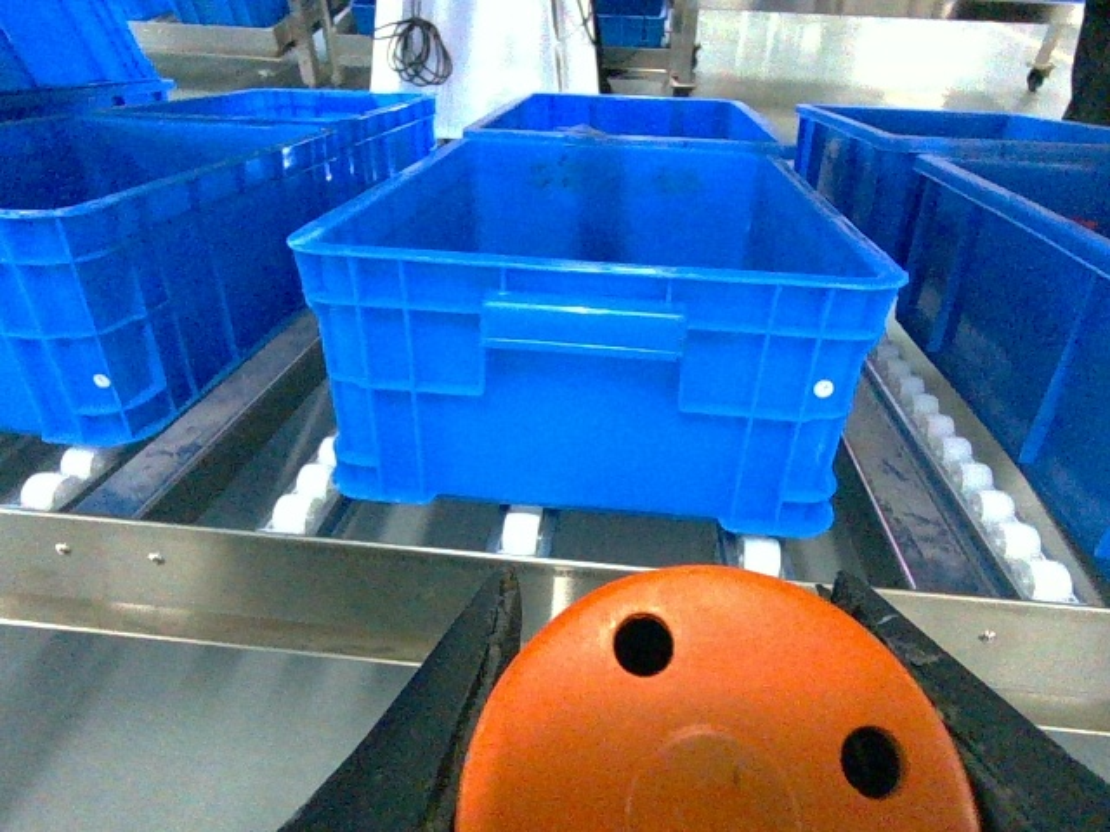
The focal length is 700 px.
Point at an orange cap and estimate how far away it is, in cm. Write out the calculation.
Location: (699, 697)
Endpoints: (491, 699), (927, 699)
Size in the image = 927 - 491 = 436 px
Physical size ≈ 4.2 cm
Distance from the camera = focal length × physical size / size in the image = 700 × 4.2 / 436 = 6.7 cm
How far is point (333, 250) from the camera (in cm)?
35.1
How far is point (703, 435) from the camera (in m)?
0.386
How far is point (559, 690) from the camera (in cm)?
6.6
